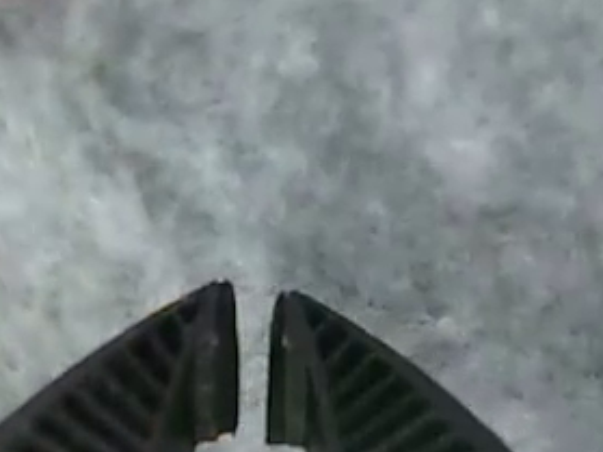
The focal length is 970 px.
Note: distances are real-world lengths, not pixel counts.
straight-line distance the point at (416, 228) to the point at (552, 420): 37 millimetres
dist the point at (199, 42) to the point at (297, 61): 13 millimetres
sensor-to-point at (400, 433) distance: 104 millimetres
